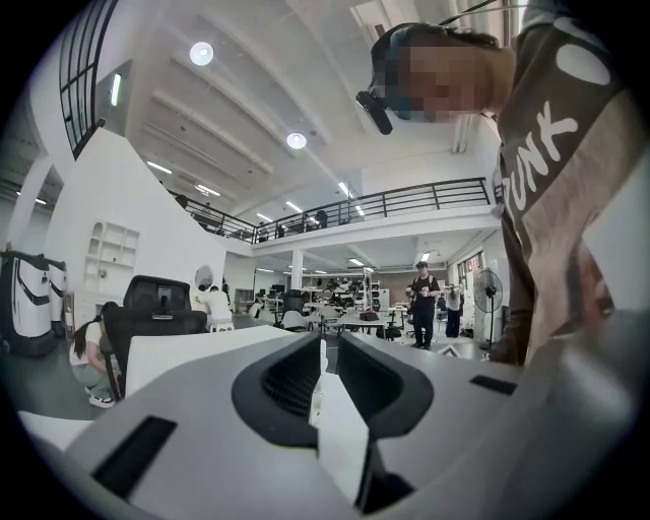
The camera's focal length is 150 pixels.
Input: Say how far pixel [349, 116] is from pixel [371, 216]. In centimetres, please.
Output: My estimate is 293 cm.
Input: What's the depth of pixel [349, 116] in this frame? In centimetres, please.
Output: Roughly 331 cm.
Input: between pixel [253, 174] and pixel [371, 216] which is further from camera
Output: The farther one is pixel [253, 174].
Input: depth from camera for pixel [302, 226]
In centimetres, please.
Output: Maybe 480 cm.
